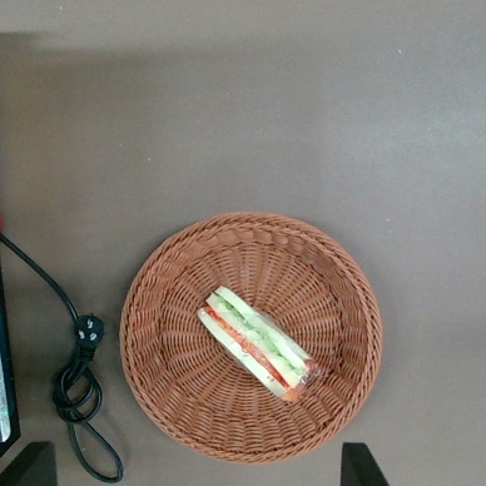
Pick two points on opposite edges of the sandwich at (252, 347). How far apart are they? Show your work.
True span ≈ 5.3 cm
Edges: (239, 362), (274, 323)
Span in the image = sqrt((274 - 239)^2 + (362 - 323)^2) = 52 px
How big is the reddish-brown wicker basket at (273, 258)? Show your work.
True span ≈ 29.0 cm
Edges: (120, 337), (381, 337)
Span in the image = 381 - 120 = 261 px
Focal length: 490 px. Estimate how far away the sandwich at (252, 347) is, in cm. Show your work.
Distance from the camera = focal length * true span / span in the image = 490 * 5.3 / 52 = 49.9 cm
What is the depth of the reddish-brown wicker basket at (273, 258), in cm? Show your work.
Distance from the camera = focal length * true span / span in the image = 490 * 29.0 / 261 = 54.4 cm
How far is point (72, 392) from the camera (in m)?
0.616
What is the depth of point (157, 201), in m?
0.568
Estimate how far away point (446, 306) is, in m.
0.585
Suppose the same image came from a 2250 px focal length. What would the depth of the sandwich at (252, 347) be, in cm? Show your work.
Distance from the camera = focal length * true span / span in the image = 2250 * 5.3 / 52 = 229.3 cm
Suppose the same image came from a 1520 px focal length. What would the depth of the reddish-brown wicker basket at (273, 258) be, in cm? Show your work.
Distance from the camera = focal length * true span / span in the image = 1520 * 29.0 / 261 = 168.9 cm
